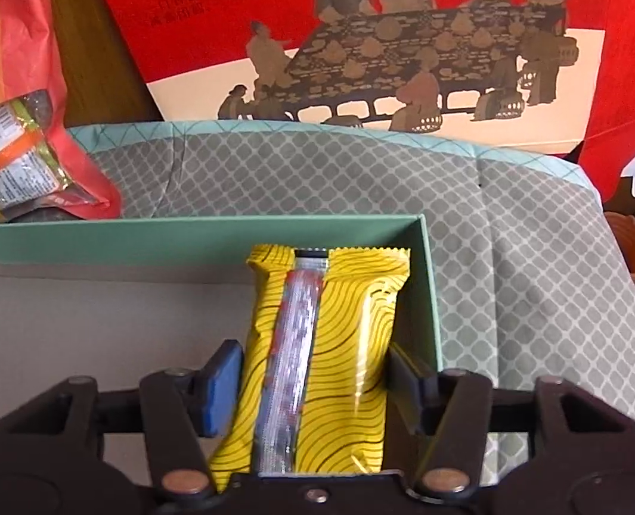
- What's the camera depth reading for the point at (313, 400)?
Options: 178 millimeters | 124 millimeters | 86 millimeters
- 124 millimeters
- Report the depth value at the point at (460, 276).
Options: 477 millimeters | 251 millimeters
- 251 millimeters
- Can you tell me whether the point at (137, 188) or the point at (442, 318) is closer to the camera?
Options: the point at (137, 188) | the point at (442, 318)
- the point at (442, 318)
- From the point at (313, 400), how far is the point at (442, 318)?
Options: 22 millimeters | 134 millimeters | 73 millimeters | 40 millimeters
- 134 millimeters
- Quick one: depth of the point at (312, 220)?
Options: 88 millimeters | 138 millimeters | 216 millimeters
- 216 millimeters
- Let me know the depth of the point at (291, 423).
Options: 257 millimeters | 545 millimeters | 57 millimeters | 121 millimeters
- 121 millimeters
